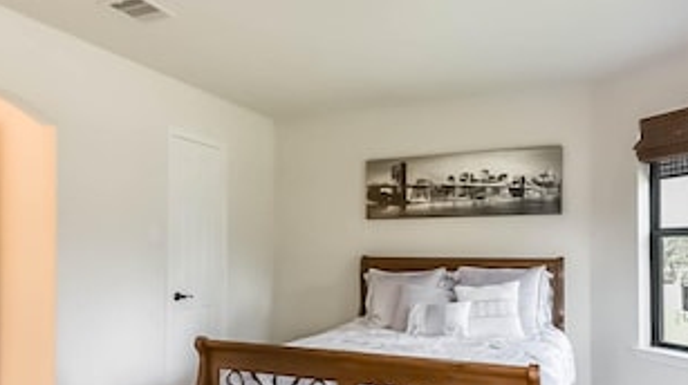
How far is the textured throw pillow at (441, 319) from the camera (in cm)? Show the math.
Opposite edges: (406, 321), (468, 321)
True size ≈ 40.1 cm
Size in the image = 468 - 406 = 62 px
Focal length ≈ 610 px
Distance from the camera = focal length × true size / size in the image = 610 × 40.1 / 62 = 394.5 cm
